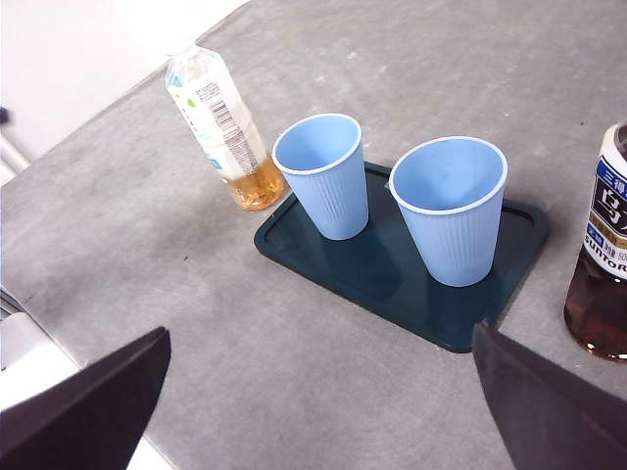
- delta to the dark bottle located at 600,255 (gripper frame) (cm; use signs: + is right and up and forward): (+15.6, -3.0, +12.4)
